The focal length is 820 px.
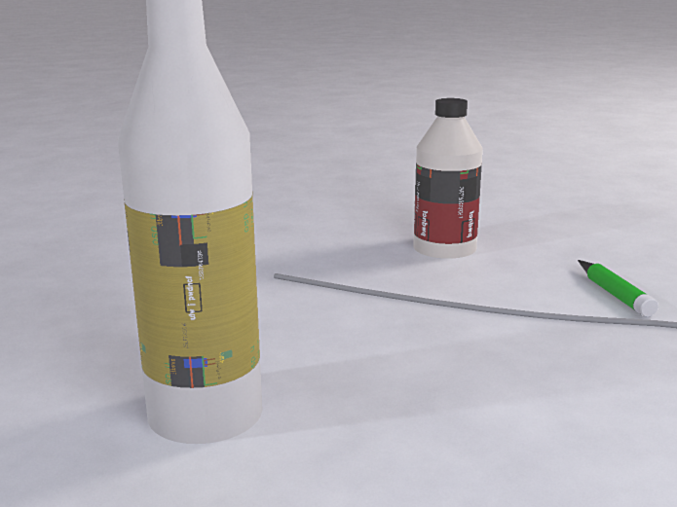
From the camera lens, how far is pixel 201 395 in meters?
0.50

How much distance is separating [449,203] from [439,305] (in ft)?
0.41

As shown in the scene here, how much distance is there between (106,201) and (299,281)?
1.149 feet

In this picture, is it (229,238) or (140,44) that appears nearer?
(229,238)

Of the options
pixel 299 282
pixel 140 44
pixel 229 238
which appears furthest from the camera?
pixel 140 44

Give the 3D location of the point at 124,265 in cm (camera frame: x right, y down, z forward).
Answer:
(-20.7, 1.1, 78.8)

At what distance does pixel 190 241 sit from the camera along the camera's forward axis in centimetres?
46.0

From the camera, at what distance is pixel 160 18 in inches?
17.27

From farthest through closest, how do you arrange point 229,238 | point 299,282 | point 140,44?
point 140,44 > point 299,282 > point 229,238

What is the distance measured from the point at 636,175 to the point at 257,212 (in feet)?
1.64

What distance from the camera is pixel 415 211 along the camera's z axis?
81.1cm

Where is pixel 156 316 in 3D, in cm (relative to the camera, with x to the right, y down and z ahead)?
(-10.7, 3.7, 48.1)

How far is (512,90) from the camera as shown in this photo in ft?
5.47

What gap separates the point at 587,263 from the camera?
0.75 meters

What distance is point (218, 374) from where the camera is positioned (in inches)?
19.45

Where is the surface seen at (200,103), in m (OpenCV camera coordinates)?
(-0.075, -0.082, 0.445)

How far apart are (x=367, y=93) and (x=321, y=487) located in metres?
1.26

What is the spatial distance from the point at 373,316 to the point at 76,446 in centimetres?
26.7

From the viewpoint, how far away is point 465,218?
789 mm

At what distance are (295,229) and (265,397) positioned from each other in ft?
1.14

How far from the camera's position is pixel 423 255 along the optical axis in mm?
808

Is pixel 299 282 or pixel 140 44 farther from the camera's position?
pixel 140 44
